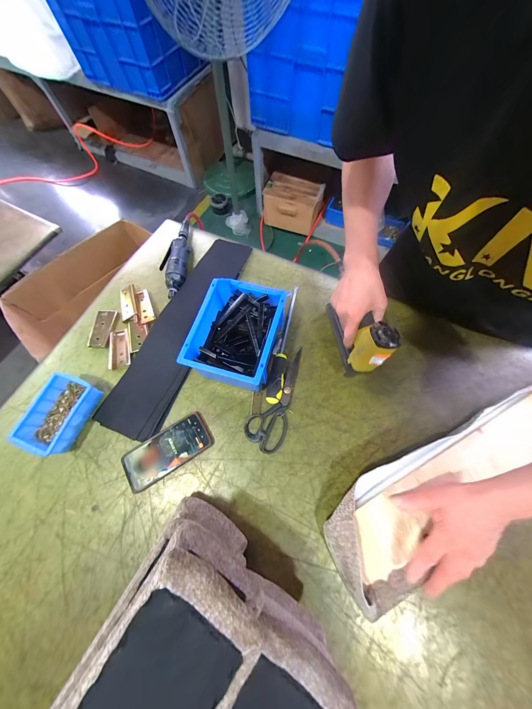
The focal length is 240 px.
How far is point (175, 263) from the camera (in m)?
0.595
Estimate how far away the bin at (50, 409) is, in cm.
47.2
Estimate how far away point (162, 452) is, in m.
0.450
